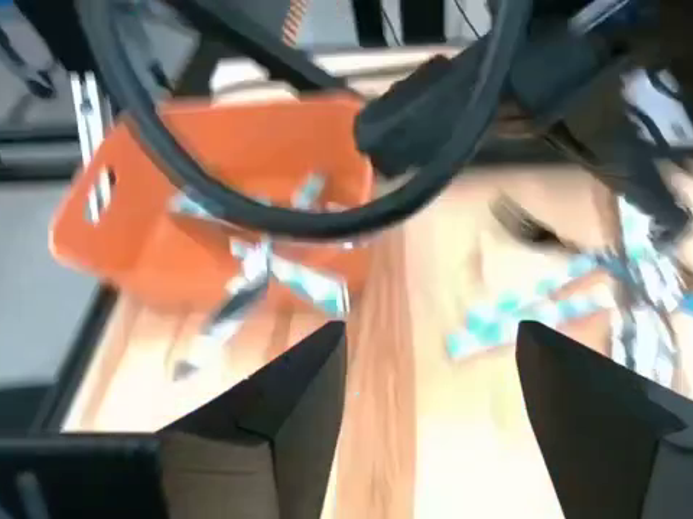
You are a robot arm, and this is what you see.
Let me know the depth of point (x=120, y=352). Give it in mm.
336 millimeters
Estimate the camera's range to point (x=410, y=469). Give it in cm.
25.3 centimeters
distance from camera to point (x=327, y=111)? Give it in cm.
32.5 centimeters
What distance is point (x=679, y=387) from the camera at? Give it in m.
0.245 meters
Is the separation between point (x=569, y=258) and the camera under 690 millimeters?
yep
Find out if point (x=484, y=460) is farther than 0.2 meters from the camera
yep
